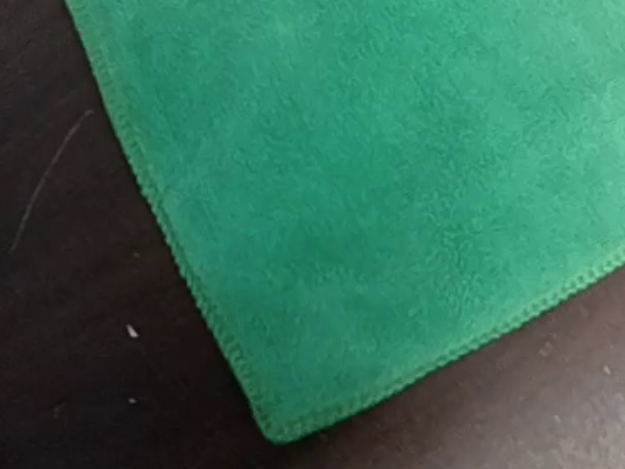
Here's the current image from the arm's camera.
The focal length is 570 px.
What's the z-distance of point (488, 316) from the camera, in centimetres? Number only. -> 16
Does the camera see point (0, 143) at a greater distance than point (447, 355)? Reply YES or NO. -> YES
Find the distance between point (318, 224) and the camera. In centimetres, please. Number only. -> 17
